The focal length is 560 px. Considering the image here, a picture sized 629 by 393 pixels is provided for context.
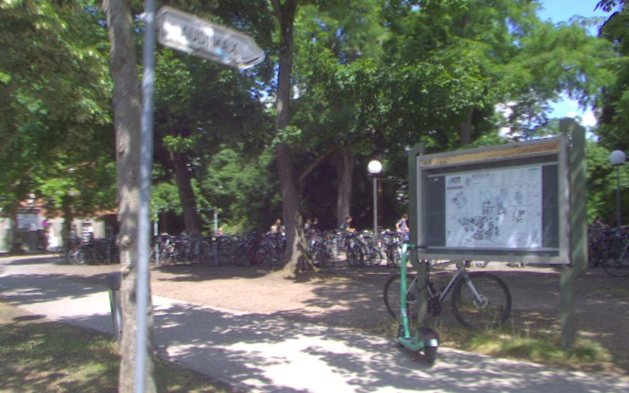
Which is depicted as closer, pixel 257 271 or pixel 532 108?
pixel 257 271

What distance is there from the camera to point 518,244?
6.13m

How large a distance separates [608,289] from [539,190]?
6.49 m

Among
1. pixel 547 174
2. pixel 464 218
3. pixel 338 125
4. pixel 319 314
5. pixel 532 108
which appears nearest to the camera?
pixel 547 174

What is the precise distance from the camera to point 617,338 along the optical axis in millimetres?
6216

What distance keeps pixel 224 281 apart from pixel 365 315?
6.15m

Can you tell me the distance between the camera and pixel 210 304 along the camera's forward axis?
1023 cm

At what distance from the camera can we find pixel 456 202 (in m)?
6.72

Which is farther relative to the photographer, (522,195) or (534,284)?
(534,284)

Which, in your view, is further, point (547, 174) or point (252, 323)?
point (252, 323)

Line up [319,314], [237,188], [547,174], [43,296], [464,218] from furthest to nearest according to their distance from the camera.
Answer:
[237,188] > [43,296] > [319,314] > [464,218] > [547,174]

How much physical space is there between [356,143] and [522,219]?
821 centimetres

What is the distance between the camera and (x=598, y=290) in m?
10.8

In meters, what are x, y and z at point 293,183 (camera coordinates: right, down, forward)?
(-0.54, -0.30, 14.26)

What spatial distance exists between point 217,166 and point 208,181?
7.39m

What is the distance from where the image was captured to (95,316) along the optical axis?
358 inches

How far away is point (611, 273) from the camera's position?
14.9 meters

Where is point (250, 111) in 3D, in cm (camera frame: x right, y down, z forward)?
(-145, -185, 1279)

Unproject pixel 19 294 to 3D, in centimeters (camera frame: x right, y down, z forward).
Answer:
(-680, 215, 1256)

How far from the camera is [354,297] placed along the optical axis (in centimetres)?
1056

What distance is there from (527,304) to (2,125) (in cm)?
1258

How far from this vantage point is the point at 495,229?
637 centimetres

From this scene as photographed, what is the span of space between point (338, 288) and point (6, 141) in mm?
8685
